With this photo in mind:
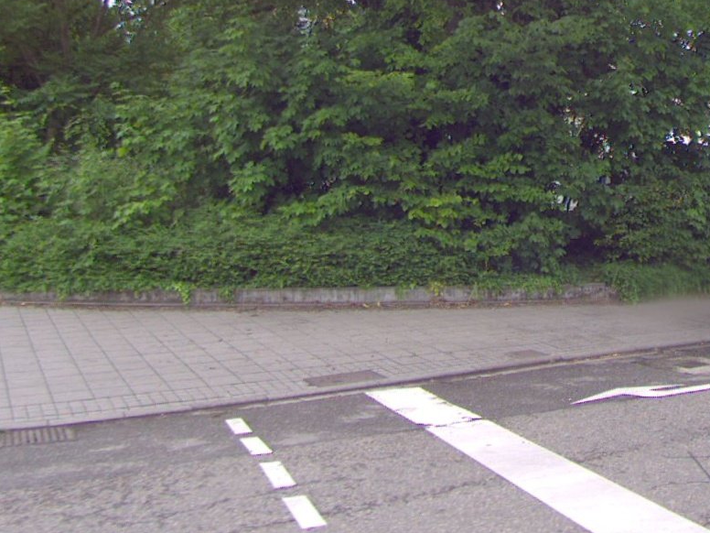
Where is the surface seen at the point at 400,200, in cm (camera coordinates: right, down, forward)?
(60, -84, 1181)

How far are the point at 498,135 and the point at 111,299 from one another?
5504 millimetres

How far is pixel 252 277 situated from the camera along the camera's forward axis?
38.6 feet

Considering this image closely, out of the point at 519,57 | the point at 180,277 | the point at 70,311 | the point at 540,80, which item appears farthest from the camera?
the point at 540,80

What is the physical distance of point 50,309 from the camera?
33.8 ft

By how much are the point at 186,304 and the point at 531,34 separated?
17.1ft

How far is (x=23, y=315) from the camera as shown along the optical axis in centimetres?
993

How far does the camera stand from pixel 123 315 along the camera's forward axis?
9.97m

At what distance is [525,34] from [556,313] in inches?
137

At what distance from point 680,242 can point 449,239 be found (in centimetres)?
356

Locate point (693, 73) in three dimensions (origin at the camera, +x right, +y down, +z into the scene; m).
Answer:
(4.71, -2.55, 11.97)

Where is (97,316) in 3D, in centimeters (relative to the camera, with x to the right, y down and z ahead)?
(-268, 48, 992)

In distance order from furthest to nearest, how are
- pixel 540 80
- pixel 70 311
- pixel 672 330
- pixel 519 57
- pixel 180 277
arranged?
pixel 540 80
pixel 180 277
pixel 519 57
pixel 70 311
pixel 672 330

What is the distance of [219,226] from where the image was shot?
11912 millimetres

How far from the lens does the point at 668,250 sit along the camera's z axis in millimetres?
12764

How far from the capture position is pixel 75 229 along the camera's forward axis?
1245 centimetres

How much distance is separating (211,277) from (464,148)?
12.7ft

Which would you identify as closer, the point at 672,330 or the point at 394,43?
the point at 672,330

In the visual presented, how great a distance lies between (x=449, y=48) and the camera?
12.2 m

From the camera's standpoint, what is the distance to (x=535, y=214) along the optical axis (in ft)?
39.7

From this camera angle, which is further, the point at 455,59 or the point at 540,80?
the point at 540,80

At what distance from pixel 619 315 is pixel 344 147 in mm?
4139
